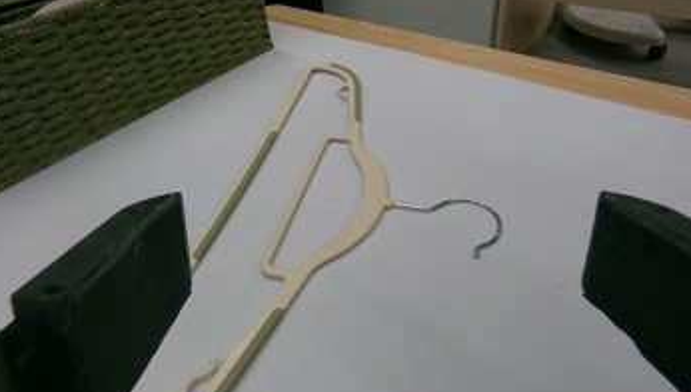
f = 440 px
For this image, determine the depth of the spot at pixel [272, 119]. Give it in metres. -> 0.422 metres.
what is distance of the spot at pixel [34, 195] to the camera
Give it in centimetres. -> 37.1 centimetres.
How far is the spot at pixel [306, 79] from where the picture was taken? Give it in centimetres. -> 46.9 centimetres.
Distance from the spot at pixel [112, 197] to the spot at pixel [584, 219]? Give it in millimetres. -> 359 millimetres.
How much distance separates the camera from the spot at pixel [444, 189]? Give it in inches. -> 12.8 inches.
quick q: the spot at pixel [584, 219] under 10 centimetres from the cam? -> No.
